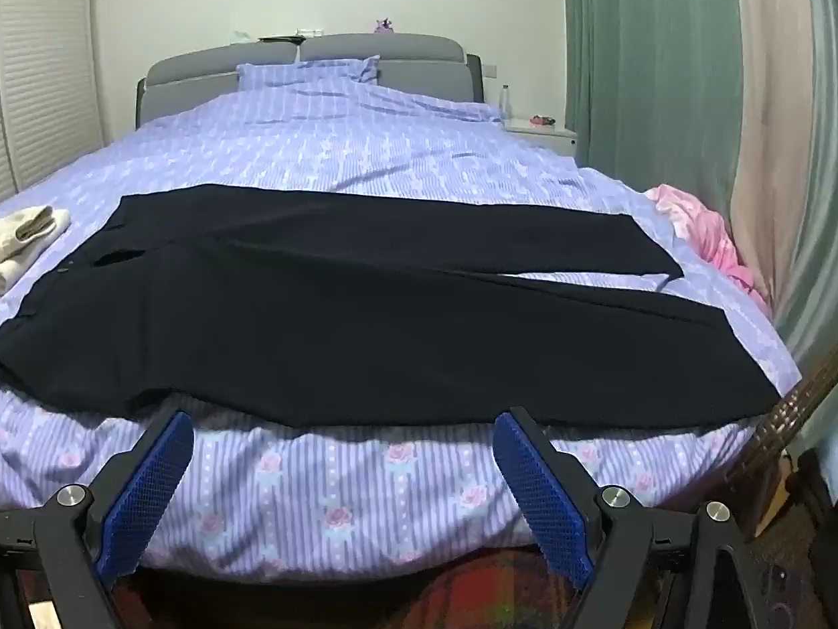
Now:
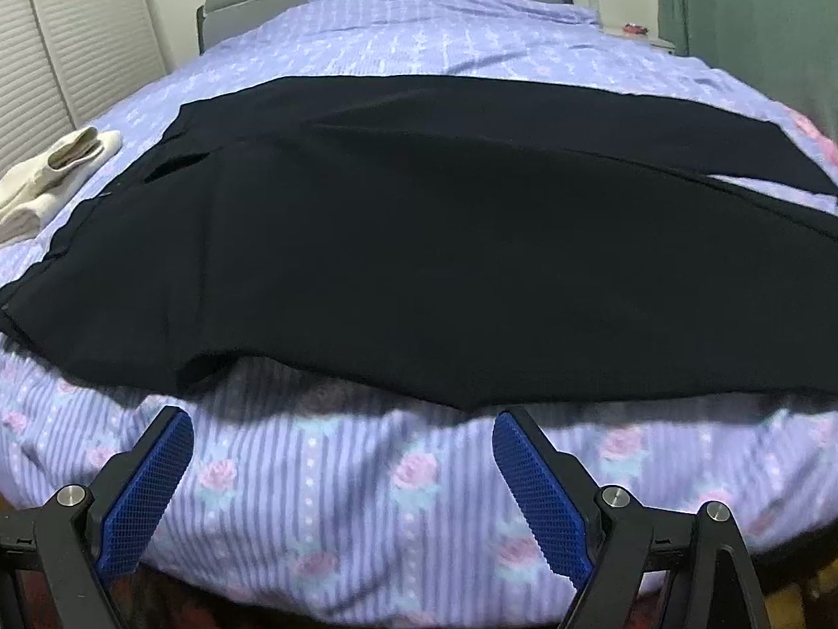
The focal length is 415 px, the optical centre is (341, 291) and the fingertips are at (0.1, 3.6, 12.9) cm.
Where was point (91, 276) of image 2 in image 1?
[60, 336]
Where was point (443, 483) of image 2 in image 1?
[284, 470]
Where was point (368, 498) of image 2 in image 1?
[241, 480]
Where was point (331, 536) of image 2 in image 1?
[220, 504]
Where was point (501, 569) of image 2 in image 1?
[326, 530]
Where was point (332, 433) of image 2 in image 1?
[220, 440]
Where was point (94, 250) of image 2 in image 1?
[59, 315]
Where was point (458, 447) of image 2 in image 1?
[293, 450]
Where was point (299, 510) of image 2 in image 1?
[200, 485]
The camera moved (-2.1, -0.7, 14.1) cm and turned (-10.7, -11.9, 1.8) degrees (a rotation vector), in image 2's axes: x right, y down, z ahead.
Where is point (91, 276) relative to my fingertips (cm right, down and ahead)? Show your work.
In image 1: (60, 336)
Lens distortion: too large to triangulate
Estimated depth ≈ 27.3 cm
Right of the camera ≈ -19.0 cm
Down from the camera ≈ -1.1 cm
From the fingertips = (right, down, depth) - fingertips = (-19.0, -1.1, 27.3) - (0.1, 3.6, 12.9) = (-19.1, -4.7, 14.4) cm
If I closed now, would that point be between the fingertips? no
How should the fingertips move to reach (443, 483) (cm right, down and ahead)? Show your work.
In image 1: (284, 470)
Lens distortion: large, but it mostly cancels out here
Without the rotation = (284, 470) rotated by (10.7, 11.9, -1.8) degrees = (376, 383)
Parallax in y = 383 - 483 = -100 px
Pixels from centre = 383 - 291 = 92 px
Depth = (focal length × move down - pixels from centre × move ahead) / parallax = (415 × (-0.7) - 92 × 14.1) / (-100) = (-290.5 - 1297.2) / (-100) = -1587.7 / (-100) = 15.9 cm
Right of the camera ≈ 4.3 cm
Down from the camera ≈ 8.2 cm
From the fingertips = (right, down, depth) - fingertips = (4.3, 8.2, 15.9) - (0.1, 3.6, 12.9) = (4.2, 4.6, 3.0) cm
If I closed now, would that point be between the fingertips? no
